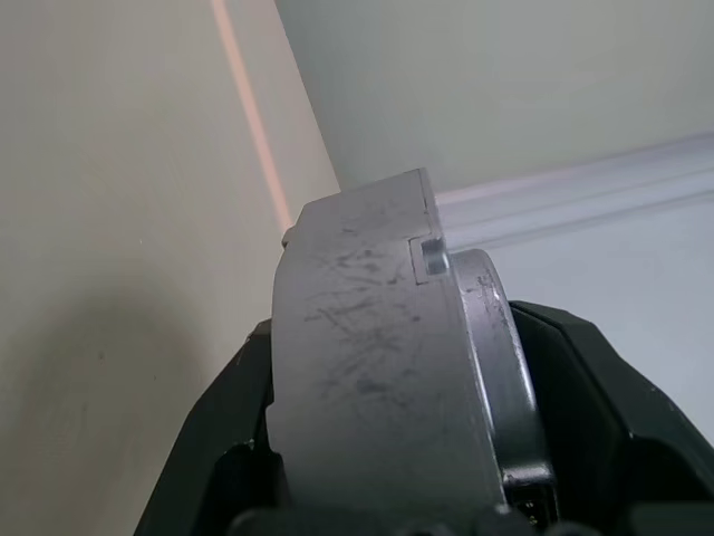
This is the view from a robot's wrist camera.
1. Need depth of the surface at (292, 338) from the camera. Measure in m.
around 0.067 metres
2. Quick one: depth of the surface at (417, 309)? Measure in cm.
around 6.6 centimetres
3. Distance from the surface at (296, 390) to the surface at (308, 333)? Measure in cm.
around 0.9 centimetres
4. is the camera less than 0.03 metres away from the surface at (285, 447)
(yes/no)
no
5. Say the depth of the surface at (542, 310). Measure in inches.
around 3.3 inches
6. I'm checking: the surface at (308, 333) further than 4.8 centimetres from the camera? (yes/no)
yes
